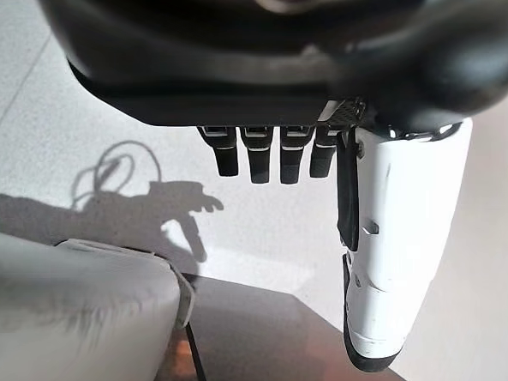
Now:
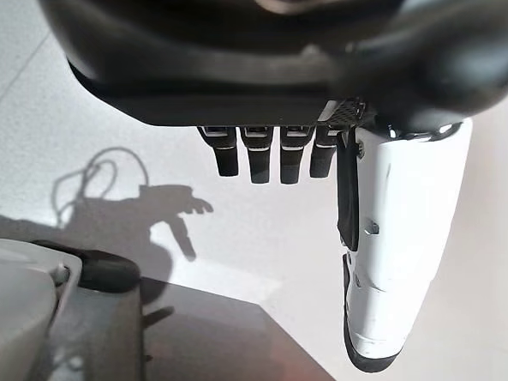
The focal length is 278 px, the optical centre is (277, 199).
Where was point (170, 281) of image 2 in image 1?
[200, 274]
